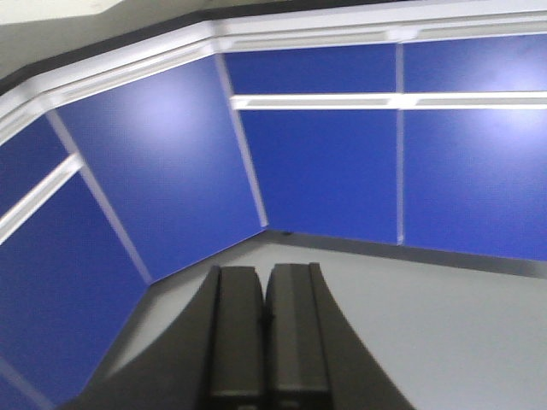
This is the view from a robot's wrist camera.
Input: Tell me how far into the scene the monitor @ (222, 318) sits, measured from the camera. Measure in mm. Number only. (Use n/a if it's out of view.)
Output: n/a
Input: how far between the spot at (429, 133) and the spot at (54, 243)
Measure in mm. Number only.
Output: 833
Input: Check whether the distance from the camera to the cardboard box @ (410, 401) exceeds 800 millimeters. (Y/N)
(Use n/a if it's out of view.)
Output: n/a
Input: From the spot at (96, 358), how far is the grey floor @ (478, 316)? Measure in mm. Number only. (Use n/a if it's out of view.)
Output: 947
